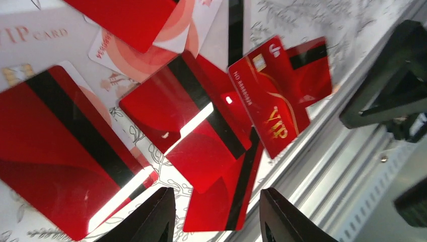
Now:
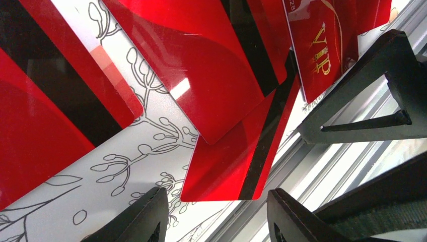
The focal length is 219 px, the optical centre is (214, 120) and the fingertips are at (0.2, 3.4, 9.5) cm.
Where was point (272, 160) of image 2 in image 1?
[249, 201]
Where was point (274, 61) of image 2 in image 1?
[241, 137]
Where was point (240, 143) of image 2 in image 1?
[222, 191]
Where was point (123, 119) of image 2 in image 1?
[147, 183]
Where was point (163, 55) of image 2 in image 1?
[168, 145]
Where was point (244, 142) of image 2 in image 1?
[225, 190]
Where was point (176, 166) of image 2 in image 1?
[179, 208]
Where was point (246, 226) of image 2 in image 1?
out of view
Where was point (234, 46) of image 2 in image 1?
[211, 133]
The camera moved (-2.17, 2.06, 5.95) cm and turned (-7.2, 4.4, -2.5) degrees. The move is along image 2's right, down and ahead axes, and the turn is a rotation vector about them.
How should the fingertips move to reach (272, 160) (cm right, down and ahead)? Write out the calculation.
In image 1: (249, 201)
Lens distortion: small
Corrected for the turn = (249, 201) rotated by (7.2, -4.4, 2.5) degrees = (228, 171)
Shift in x = 228 − 272 = -44 px
Pixels from centre = 228 − 214 = 14 px
Depth = (focal length × move right − pixels from centre × move ahead) / shift = (219 × (-2.17) − 14 × 5.95) / (-44) = (-475.23 − 83.3) / (-44) = -558.53 / (-44) = 12.7 cm
Right of the camera = (x − centre x) × depth / focal length = (272 − 214) × 12.7 / 219 = 3.4 cm
Down from the camera = (y − centre y) × depth / focal length = (160 − 120) × 12.7 / 219 = 2.3 cm
From the fingertips = (right, down, depth) − fingertips = (3.4, 2.3, 12.7) − (0.2, 3.4, 9.5) = (3.2, -1.1, 3.2) cm
Would closing now pinch that exact spot? no
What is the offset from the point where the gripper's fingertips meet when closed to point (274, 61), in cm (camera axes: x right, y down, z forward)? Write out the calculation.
In image 1: (241, 137)
Lens distortion: small
Corrected for the turn = (241, 137) rotated by (7.2, -4.4, 2.5) degrees = (224, 110)
Shift in x = 224 − 274 = -50 px
Pixels from centre = 224 − 214 = 10 px
Depth = (focal length × move right − pixels from centre × move ahead) / shift = (219 × (-2.17) − 10 × 5.95) / (-50) = (-475.23 − 59.5) / (-50) = -534.73 / (-50) = 10.7 cm
Right of the camera = (x − centre x) × depth / focal length = (274 − 214) × 10.7 / 219 = 2.9 cm
Down from the camera = (y − centre y) × depth / focal length = (61 − 120) × 10.7 / 219 = -2.9 cm
From the fingertips = (right, down, depth) − fingertips = (2.9, -2.9, 10.7) − (0.2, 3.4, 9.5) = (2.7, -6.3, 1.2) cm
Would closing now pinch that exact spot? no
